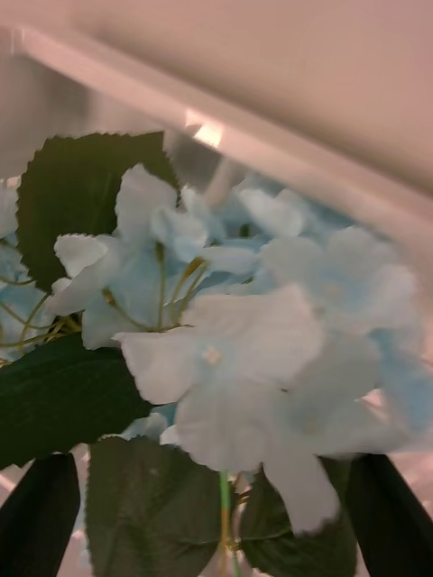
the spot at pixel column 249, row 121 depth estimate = 170 mm
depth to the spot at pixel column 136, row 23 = 186 mm
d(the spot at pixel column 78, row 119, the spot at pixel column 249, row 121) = 113 mm
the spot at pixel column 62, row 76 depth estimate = 198 mm
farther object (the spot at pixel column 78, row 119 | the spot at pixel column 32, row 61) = The spot at pixel column 78, row 119
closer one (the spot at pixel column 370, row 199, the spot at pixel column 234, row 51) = The spot at pixel column 370, row 199
